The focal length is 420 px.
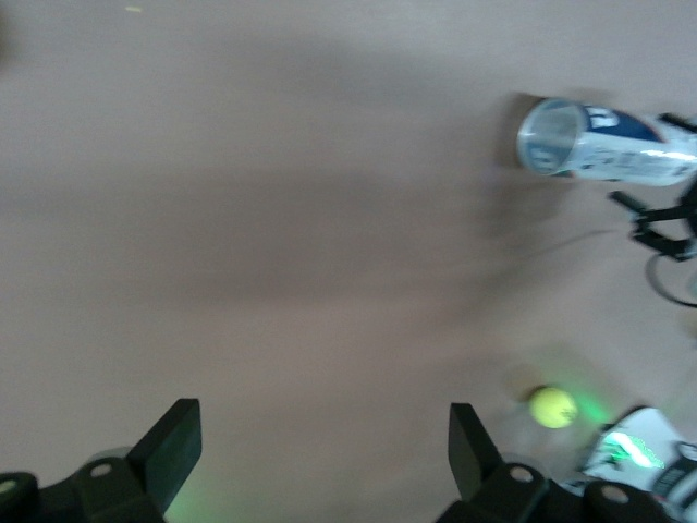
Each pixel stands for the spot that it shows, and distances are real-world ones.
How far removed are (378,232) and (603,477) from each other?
851 mm

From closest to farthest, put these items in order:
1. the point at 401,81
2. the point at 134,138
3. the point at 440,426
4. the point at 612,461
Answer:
the point at 134,138
the point at 401,81
the point at 440,426
the point at 612,461

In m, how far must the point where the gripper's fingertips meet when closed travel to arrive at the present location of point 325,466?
0.513

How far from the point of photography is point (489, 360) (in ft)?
2.074

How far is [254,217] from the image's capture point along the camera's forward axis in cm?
39.0

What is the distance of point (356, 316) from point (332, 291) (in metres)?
0.051

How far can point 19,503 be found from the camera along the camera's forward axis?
0.096 meters

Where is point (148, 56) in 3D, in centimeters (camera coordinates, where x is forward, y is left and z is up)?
(30.1, 14.6, 15.1)

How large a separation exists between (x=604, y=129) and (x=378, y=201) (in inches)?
8.77

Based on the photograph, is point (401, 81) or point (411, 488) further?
point (411, 488)

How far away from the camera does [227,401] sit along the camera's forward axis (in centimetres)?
49.0

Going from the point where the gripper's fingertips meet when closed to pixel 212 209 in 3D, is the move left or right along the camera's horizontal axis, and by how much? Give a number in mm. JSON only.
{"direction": "left", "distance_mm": 113}

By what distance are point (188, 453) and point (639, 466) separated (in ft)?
3.409

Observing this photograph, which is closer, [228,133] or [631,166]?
[228,133]

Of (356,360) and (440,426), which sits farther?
(440,426)

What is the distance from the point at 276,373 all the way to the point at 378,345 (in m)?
0.130

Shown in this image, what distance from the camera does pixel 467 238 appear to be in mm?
496

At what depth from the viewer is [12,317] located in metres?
0.357

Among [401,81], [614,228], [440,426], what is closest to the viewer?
[401,81]

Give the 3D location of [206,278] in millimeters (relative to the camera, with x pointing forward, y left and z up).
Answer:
(403, 139, -12)

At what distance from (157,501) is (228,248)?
0.296 metres

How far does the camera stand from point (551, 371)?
71.3 centimetres

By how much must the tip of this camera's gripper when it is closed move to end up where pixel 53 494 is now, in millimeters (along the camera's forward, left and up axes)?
(-59, 64, 5)

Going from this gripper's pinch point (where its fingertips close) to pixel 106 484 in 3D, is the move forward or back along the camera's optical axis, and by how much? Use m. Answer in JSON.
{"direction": "back", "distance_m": 0.062}

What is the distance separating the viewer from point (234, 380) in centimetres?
47.8

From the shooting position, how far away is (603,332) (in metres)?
0.713

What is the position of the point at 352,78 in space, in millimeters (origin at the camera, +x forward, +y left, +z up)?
(359, 0, 160)
